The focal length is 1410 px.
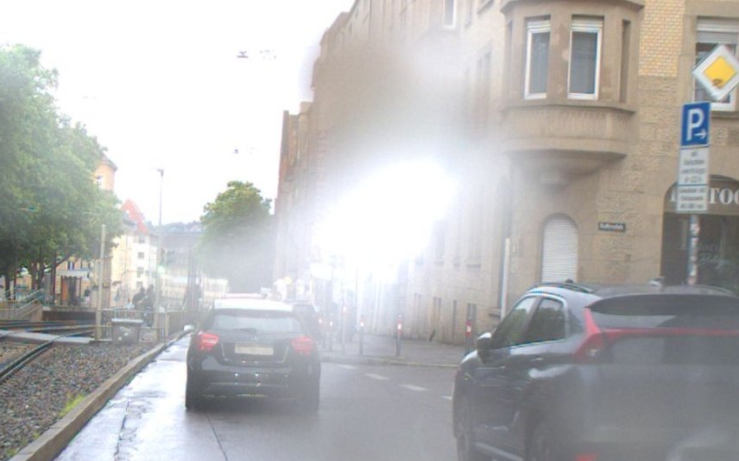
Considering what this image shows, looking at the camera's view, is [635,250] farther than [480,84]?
No

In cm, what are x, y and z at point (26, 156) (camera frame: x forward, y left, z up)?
(7852, 1937, 402)

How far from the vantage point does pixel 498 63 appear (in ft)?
121

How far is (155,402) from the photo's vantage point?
62.1 ft

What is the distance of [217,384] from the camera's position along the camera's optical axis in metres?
17.5

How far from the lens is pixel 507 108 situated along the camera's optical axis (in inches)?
1263

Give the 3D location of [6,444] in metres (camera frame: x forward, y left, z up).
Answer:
(12.68, 3.34, -1.89)

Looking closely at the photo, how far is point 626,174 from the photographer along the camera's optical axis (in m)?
31.7

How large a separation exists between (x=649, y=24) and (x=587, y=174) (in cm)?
341

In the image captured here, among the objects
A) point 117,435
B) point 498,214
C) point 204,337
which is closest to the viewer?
point 117,435

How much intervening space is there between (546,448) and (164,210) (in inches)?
1392

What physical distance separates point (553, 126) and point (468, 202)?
9774mm

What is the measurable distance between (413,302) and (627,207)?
19793mm

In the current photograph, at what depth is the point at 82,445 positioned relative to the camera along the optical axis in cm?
1338

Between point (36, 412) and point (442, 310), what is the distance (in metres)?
28.9

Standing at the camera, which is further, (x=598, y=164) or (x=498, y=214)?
(x=498, y=214)

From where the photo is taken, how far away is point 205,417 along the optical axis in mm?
17076

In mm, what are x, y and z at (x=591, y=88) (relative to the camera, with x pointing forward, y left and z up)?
(31635, -4861, 2986)

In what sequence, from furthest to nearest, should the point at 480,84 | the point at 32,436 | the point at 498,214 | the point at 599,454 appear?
1. the point at 480,84
2. the point at 498,214
3. the point at 32,436
4. the point at 599,454

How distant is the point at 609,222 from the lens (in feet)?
103

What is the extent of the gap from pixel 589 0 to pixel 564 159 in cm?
331

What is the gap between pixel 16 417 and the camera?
15.9 meters
